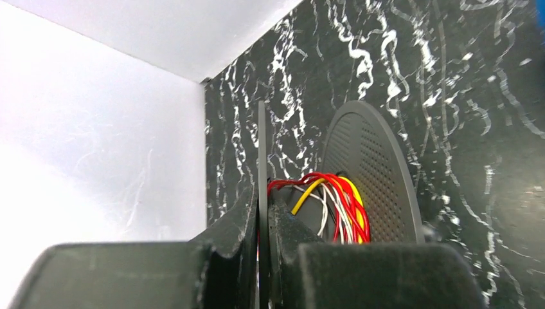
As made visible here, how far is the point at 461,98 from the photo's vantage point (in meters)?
0.289

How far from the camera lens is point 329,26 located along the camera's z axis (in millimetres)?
444

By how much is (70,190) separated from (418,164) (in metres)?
0.526

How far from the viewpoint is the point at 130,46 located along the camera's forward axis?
0.598 meters

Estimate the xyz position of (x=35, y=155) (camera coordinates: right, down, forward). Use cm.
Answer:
(-37.6, -0.3, 44.4)

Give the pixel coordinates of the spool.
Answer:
[376, 161]

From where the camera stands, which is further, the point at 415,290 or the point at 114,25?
the point at 114,25

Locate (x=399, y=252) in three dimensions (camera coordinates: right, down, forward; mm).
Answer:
(16, 11, 33)

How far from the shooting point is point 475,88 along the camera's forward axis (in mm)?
282

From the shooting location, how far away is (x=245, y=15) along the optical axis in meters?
0.552

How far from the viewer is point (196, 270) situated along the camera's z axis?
3.2cm

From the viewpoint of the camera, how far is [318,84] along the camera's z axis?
1.433 ft

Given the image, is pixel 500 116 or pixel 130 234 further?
pixel 130 234

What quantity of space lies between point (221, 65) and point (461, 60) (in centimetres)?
50.1

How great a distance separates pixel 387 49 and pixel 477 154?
17.4 centimetres

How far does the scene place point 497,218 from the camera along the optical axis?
24.9cm

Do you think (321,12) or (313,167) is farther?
(321,12)
